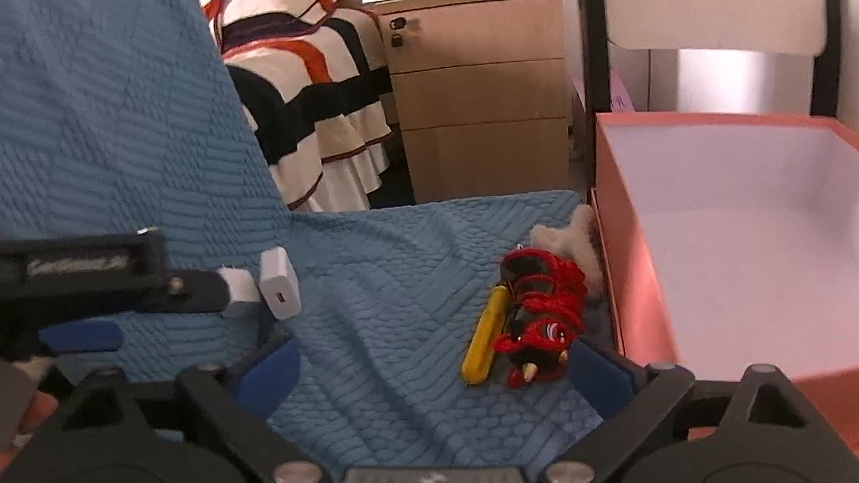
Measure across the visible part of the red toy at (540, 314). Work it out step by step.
True span ≈ 9.6 cm
Edge pixels: (535, 380), (546, 251)
Span in pixels = √((546 − 535)² + (380 − 251)²) = 129 px
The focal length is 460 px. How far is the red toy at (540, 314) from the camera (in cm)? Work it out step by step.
Depth = focal length × true span ÷ span in pixels = 460 × 9.6 ÷ 129 = 34.2 cm
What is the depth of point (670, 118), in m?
0.424
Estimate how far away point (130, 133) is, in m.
0.345
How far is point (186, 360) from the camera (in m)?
0.362
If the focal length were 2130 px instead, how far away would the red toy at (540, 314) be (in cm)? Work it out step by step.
Depth = focal length × true span ÷ span in pixels = 2130 × 9.6 ÷ 129 = 158.5 cm
